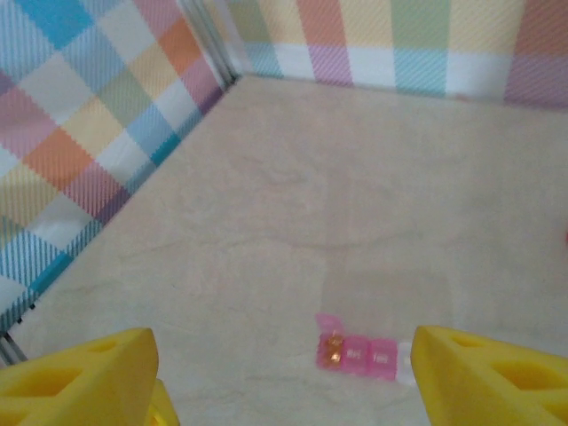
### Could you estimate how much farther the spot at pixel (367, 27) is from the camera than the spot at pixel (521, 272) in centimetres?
18.4 cm

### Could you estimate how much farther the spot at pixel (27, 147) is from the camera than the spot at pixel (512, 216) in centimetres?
15.8 cm

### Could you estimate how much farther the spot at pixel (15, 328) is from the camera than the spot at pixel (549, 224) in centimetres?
18.1 cm

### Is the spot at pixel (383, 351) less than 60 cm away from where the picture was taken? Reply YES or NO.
YES

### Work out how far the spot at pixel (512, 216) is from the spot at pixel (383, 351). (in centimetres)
24.0 cm

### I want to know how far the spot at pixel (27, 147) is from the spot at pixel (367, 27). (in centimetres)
61.0 cm

